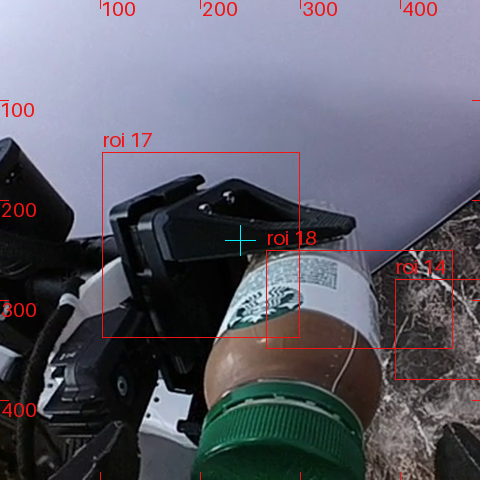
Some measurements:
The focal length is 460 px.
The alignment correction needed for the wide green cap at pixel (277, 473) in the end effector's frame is two millimetres to the left and one millimetre down.
